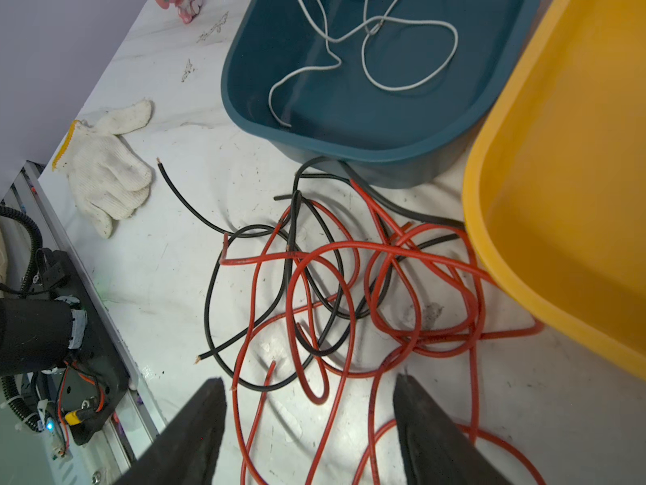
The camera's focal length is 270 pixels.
Which half of the frame is the worse place to drop a tool that must not touch the white glove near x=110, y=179, left or right? Format: JSON
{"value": "left"}
After a pan to centre the white glove that goes twice as far as needed, on which side of centre does the white glove end up, left or right? Format: JSON
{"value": "right"}
